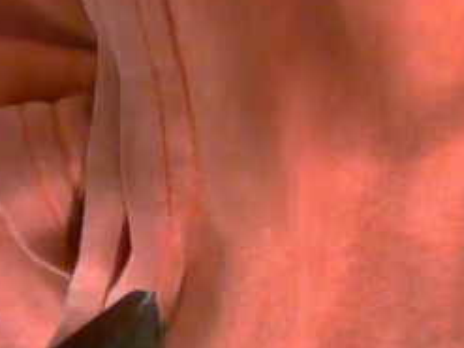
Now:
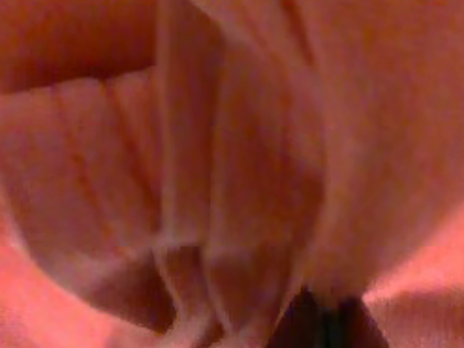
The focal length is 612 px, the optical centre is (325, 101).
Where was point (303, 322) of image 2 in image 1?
on the gripper
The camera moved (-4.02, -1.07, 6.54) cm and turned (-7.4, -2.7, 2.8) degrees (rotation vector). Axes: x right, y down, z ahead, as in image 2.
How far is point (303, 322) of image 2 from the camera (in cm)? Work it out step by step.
Same point in image 1: it moves with the camera, so can't triangulate
Depth by eye ≈ 8.0 cm
